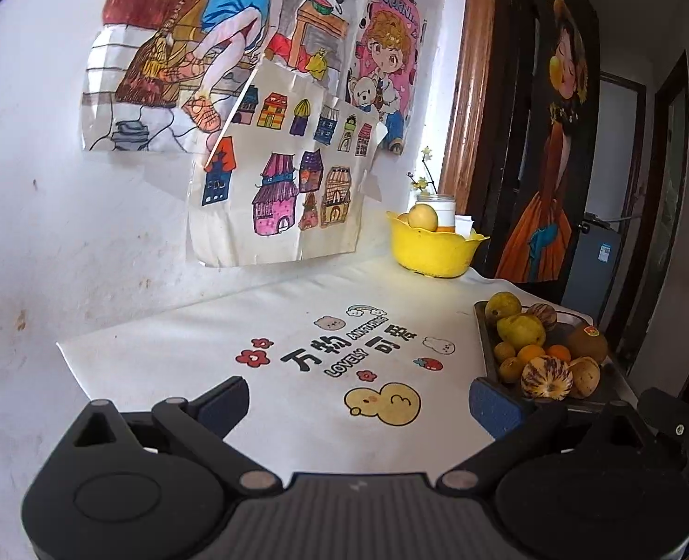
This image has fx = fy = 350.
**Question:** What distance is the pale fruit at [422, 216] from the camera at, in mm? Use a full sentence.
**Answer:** The pale fruit at [422, 216] is at a depth of 603 mm.

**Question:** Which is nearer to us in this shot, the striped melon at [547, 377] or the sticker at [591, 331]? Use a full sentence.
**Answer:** In the depth comparison of the striped melon at [547, 377] and the sticker at [591, 331], the closer one is the striped melon.

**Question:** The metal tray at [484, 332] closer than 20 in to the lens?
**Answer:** Yes.

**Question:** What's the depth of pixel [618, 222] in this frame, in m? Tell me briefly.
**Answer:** Looking through the camera, pixel [618, 222] is about 1.868 m away.

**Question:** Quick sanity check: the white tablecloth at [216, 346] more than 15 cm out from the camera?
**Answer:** Yes.

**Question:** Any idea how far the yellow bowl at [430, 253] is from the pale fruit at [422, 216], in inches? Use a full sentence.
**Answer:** The 3D distance between the yellow bowl at [430, 253] and the pale fruit at [422, 216] comes to 2.9 in.

